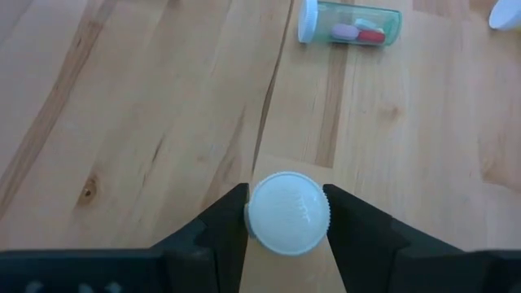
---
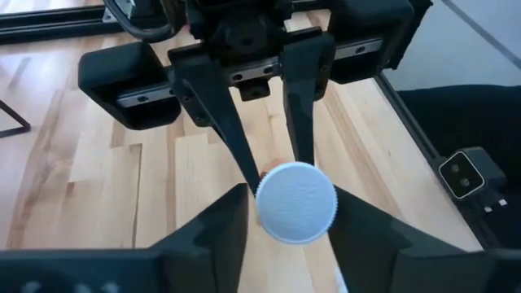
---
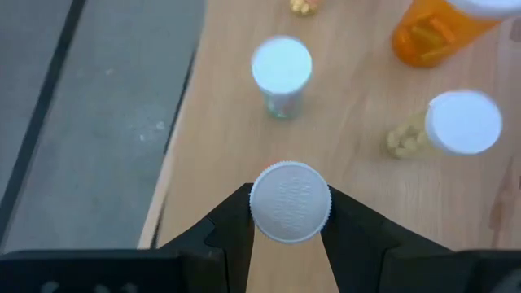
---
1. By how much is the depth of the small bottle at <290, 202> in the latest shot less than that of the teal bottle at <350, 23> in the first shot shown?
3.5 inches
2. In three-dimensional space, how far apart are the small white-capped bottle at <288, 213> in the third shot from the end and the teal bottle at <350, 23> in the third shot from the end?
5.7 inches
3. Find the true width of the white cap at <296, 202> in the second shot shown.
1.0 inches
